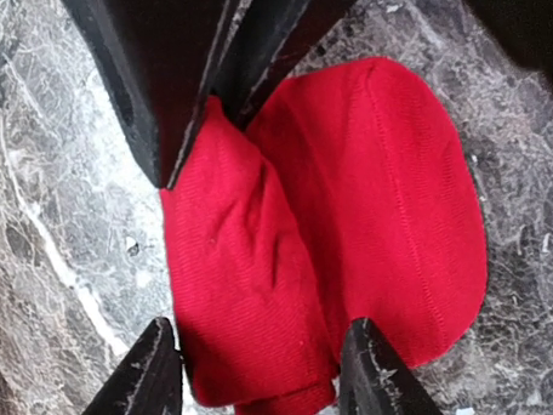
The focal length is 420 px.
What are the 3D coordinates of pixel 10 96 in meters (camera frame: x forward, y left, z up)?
(0.126, 0.097, 0.040)

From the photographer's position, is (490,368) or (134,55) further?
(490,368)

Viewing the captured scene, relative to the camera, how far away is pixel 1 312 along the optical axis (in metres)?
0.12

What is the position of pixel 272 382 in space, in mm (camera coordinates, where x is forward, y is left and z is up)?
(81, 1, -36)

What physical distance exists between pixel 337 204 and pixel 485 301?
2.11 inches

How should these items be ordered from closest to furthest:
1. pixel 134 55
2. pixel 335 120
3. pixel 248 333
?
1. pixel 134 55
2. pixel 248 333
3. pixel 335 120

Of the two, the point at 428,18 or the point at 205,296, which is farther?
the point at 428,18

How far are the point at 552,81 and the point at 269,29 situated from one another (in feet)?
0.32

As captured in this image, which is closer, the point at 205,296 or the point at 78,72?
the point at 205,296

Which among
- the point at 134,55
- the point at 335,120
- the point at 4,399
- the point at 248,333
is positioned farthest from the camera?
the point at 4,399

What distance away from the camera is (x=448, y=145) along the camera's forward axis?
0.10 metres

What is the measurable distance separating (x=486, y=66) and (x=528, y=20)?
0.03 m

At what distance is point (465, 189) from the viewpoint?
4.01 inches

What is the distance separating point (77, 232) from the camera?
0.399 feet

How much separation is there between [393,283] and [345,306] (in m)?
0.01

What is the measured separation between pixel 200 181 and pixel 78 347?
8.0 centimetres

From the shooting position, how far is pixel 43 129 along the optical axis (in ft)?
0.41

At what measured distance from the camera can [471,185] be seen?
10.2 centimetres

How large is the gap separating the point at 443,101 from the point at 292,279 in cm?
6.9

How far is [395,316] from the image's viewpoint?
10.3 centimetres

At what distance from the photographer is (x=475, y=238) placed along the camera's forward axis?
102 millimetres

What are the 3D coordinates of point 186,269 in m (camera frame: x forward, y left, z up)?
(0.086, 0.019, -0.013)

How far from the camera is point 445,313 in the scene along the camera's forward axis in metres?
0.10
